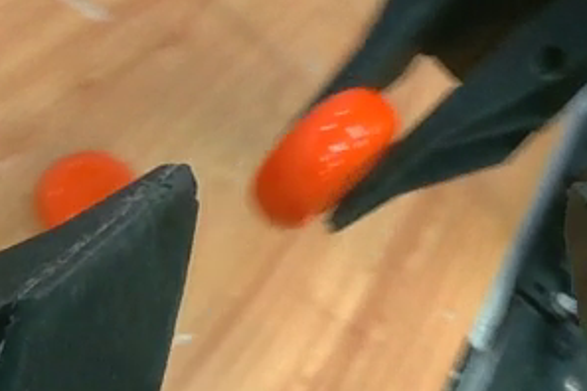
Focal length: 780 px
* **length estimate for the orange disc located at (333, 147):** 0.046m
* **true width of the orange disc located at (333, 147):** 0.023m
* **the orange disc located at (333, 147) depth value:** 0.209m
